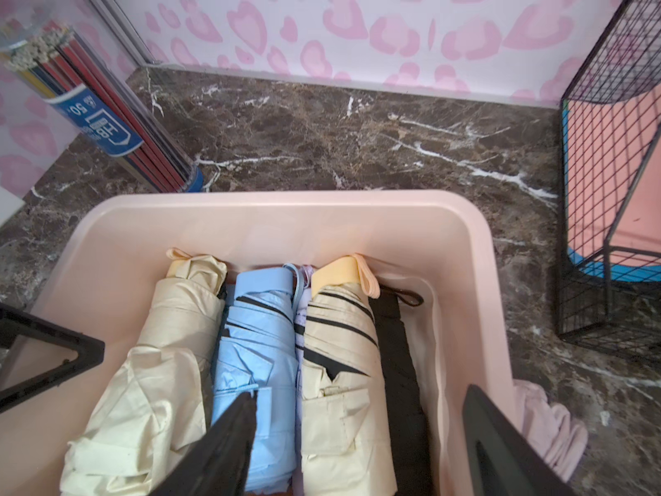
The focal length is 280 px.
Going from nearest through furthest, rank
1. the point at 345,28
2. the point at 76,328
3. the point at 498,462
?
the point at 498,462
the point at 76,328
the point at 345,28

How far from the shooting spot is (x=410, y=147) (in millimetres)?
379

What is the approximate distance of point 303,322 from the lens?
24.1cm

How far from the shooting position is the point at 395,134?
39.4 cm

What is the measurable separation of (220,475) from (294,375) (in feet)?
0.467

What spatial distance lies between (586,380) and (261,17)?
2.010 feet

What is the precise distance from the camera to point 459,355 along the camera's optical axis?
176 millimetres

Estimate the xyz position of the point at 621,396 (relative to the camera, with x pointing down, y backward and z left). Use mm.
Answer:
(119, -225, -252)

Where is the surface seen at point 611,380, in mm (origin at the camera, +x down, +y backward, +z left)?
(109, -230, -248)

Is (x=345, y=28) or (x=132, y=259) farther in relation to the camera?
(x=345, y=28)

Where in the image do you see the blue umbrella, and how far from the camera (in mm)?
[260,344], 217 mm

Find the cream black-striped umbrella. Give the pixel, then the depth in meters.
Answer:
(337, 344), 0.196 meters

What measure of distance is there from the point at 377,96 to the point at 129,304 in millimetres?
409

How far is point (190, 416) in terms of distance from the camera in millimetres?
192

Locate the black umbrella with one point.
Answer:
(397, 364)

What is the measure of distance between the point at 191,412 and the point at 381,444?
0.421 feet

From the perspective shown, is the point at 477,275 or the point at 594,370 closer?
the point at 477,275

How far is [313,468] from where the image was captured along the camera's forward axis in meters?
0.169

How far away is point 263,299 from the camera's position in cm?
24.0

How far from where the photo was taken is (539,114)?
1.194 ft
